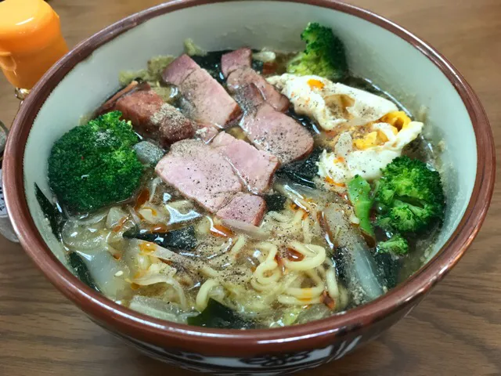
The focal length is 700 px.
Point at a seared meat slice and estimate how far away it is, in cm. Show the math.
Location: (200, 174)
Endpoints: (167, 153), (234, 195)
Apparent size = √((234 - 167)² + (195 - 153)²) = 79 px
Real size ≈ 3.2 cm
Distance = focal length × real size / apparent size = 700 × 3.2 / 79 = 28.4 cm
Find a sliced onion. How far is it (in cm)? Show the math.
Location: (356, 253)
Endpoints: (330, 203), (376, 298)
Apparent size = √((376 - 330)² + (298 - 203)²) = 106 px
Real size ≈ 3.9 cm
Distance = focal length × real size / apparent size = 700 × 3.9 / 106 = 25.8 cm
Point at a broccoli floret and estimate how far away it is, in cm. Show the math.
Location: (95, 164)
Endpoints: (61, 203), (130, 124)
Apparent size = √((130 - 61)² + (203 - 124)²) = 105 px
Real size ≈ 4.1 cm
Distance = focal length × real size / apparent size = 700 × 4.1 / 105 = 27.3 cm
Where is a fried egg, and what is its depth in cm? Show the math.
Location: (351, 127)
Endpoints: (271, 77), (393, 158)
Apparent size = √((393 - 271)² + (158 - 77)²) = 146 px
Real size ≈ 6.2 cm
Distance = focal length × real size / apparent size = 700 × 6.2 / 146 = 29.7 cm
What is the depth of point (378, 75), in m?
0.319
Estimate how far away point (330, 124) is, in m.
0.298
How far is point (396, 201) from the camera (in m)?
0.268
